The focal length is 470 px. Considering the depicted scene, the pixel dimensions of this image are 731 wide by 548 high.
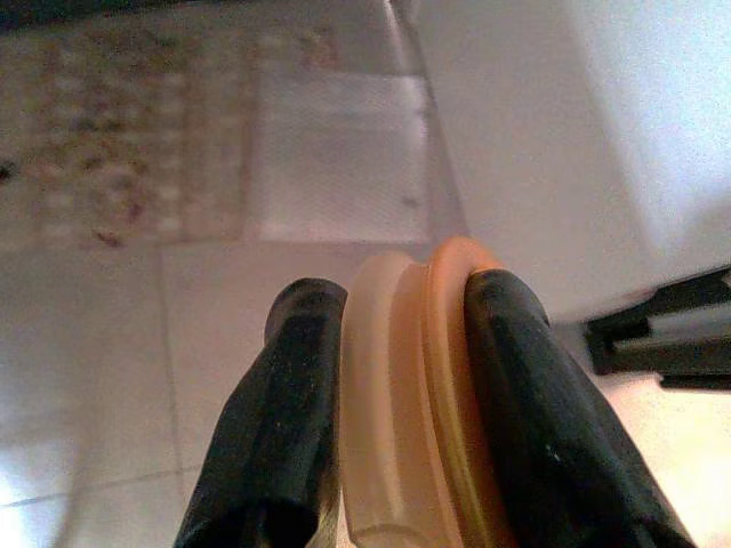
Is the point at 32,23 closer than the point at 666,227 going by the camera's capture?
No

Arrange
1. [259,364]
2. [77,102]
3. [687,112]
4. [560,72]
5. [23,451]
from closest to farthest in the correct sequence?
[259,364], [687,112], [560,72], [23,451], [77,102]

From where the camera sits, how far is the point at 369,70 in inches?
32.02

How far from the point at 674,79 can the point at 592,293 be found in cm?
19.6

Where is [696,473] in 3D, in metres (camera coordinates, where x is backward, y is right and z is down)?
(-0.659, 0.464, 0.286)

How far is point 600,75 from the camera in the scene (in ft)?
1.171

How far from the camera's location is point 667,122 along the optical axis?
0.300 metres

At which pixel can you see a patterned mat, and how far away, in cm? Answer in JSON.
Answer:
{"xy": [127, 136], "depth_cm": 77.7}

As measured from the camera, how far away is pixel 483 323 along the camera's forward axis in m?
0.073

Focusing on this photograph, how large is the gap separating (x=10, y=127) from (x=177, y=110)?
28.3 centimetres

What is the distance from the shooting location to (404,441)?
0.065 meters

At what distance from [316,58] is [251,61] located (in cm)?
11.5

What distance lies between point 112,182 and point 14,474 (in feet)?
1.491

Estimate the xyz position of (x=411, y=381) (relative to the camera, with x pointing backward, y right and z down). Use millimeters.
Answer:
(-70, 6, 16)

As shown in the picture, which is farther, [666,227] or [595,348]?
[595,348]

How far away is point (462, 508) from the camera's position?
0.197 feet

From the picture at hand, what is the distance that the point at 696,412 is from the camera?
677 millimetres

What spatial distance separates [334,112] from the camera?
2.606 feet
